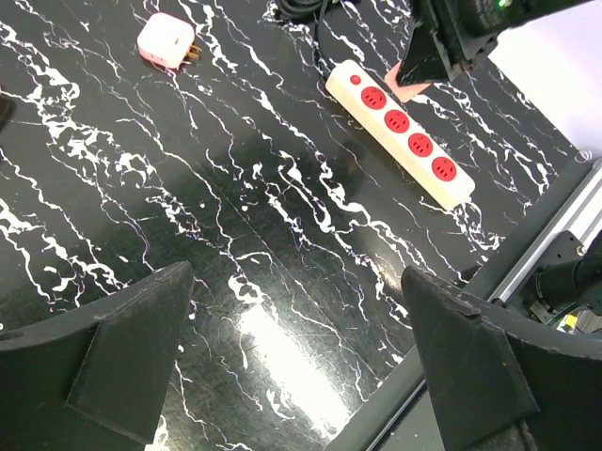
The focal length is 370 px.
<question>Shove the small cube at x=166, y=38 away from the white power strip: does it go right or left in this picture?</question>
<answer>left</answer>
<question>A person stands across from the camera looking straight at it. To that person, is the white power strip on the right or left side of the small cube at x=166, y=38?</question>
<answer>left</answer>
